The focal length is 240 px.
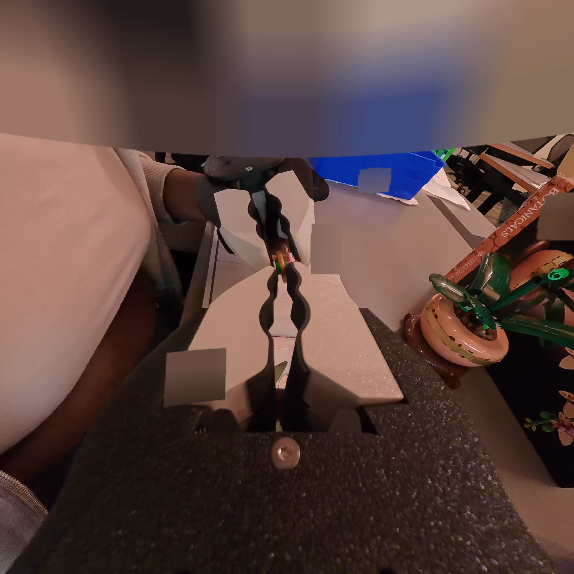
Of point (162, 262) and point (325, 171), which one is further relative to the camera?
point (325, 171)

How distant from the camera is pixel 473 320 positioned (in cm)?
24.3

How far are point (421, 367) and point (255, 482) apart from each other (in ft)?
0.180

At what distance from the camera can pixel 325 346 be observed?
0.257 ft

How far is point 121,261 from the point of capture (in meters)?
0.185

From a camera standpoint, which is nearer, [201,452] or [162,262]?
[201,452]

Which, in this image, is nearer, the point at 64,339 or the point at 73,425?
the point at 64,339

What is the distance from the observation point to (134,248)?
0.205 meters

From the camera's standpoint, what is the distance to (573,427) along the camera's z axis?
0.228 m

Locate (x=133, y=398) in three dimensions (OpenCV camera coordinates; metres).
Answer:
(-0.040, 0.029, 0.063)

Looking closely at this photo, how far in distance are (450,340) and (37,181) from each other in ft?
1.077

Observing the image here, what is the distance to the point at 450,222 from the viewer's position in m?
0.613

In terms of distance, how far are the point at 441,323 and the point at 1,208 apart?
1.056 ft

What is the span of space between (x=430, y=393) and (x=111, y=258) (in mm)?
202

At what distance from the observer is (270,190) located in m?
0.181

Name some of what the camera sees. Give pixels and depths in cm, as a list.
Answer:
- white tabletop (366, 264): 38.4 cm

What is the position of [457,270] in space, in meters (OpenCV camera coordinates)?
(0.258, -0.025, 0.364)

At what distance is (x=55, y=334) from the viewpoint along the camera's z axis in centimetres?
13.0
